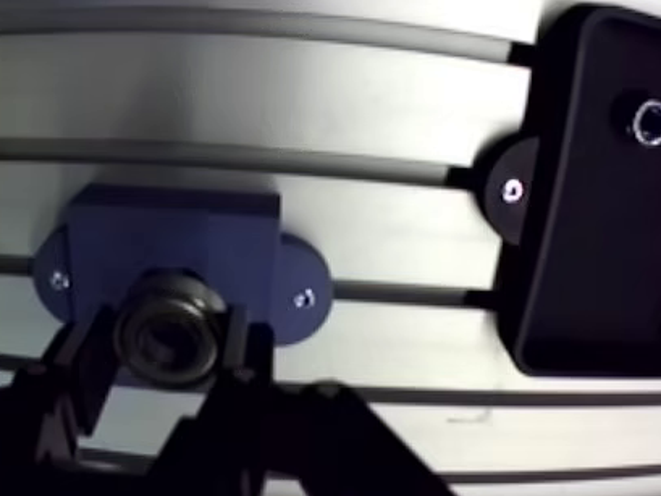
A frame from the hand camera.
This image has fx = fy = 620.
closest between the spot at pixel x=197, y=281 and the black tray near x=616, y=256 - The spot at pixel x=197, y=281
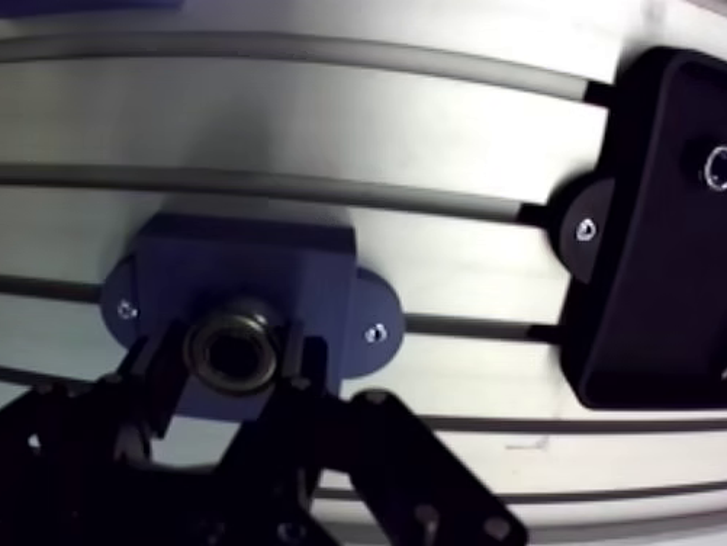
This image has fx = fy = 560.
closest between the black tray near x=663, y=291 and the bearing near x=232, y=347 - The bearing
